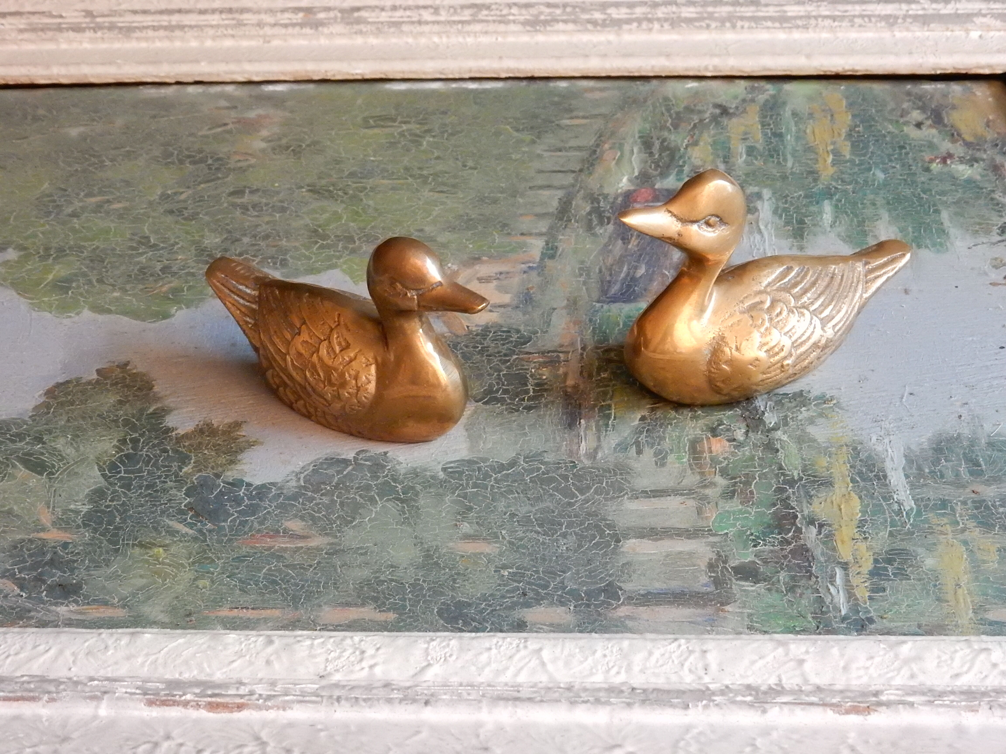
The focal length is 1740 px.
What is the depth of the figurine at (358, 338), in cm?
47.8
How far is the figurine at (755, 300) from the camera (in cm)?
48.5
